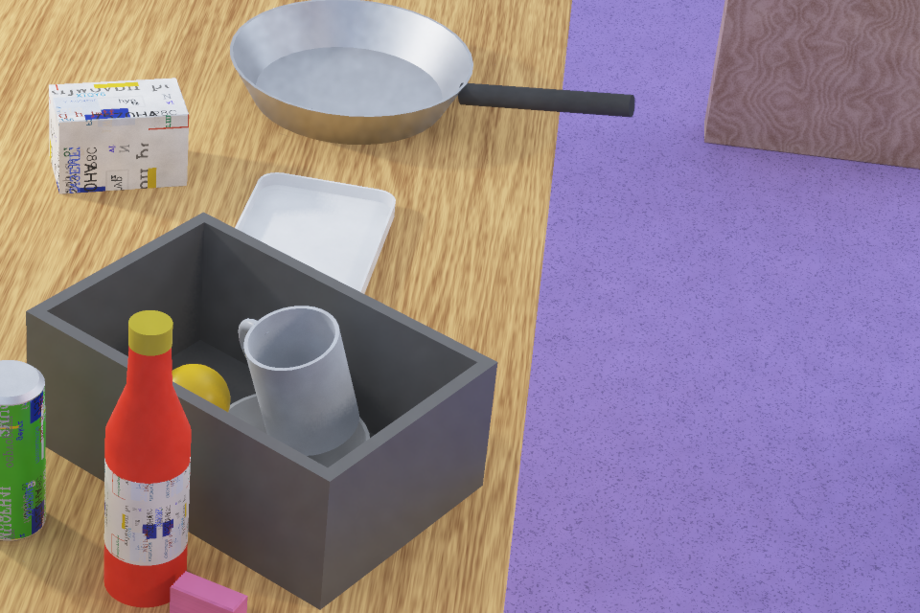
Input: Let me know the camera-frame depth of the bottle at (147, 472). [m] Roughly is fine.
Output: 1.7 m
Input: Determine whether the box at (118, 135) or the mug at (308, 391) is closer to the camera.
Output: the mug
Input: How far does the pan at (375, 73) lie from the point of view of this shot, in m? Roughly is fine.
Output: 2.4 m
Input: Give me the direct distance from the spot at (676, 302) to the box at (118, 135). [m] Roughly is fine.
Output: 1.4 m
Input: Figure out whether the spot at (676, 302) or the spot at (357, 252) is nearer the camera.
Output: the spot at (357, 252)
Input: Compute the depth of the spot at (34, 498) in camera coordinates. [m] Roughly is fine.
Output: 1.8 m
